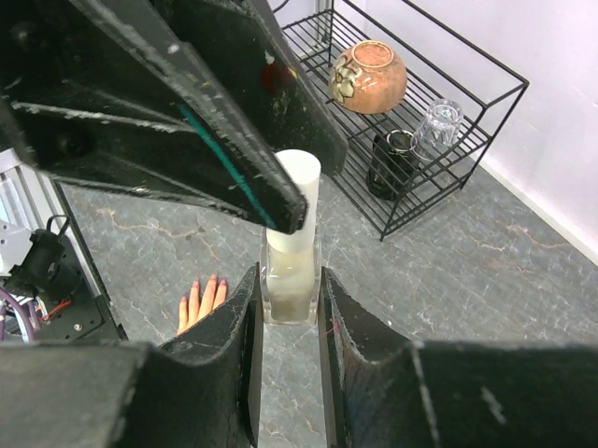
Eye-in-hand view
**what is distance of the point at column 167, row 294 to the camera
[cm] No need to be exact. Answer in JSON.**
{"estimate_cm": 61}

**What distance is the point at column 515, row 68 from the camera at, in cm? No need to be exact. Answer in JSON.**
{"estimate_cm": 59}

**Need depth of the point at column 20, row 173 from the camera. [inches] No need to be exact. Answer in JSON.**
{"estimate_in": 29}

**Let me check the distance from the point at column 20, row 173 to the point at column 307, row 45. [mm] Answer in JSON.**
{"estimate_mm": 685}

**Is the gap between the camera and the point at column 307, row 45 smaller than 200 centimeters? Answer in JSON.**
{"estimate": true}

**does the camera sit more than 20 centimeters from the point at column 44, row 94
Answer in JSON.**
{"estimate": false}

